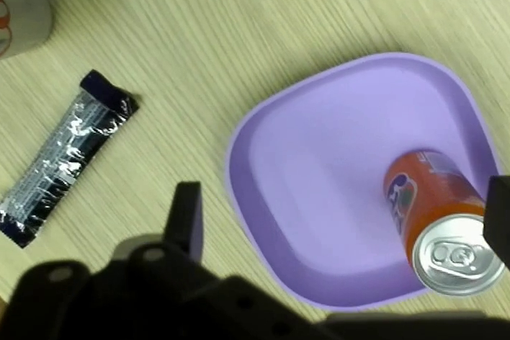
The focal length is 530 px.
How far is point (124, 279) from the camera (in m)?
0.111
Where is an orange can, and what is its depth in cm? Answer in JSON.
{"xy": [434, 199], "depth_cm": 31.1}
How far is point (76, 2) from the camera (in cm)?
38.7
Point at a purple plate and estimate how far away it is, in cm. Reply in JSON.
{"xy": [318, 141], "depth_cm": 39.7}
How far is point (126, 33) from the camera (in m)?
0.390
